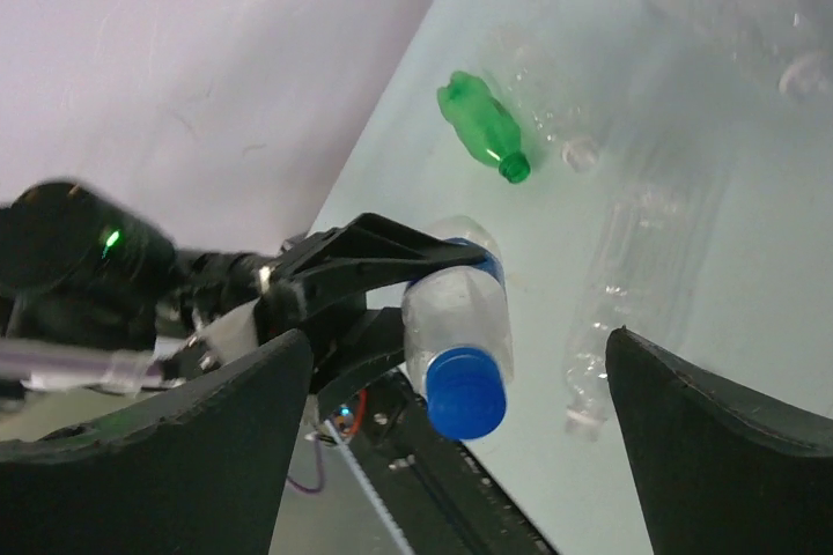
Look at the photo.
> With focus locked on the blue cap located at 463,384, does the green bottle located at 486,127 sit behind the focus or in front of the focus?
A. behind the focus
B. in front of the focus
A
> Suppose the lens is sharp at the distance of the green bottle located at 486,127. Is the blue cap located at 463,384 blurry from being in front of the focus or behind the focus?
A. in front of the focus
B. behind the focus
A
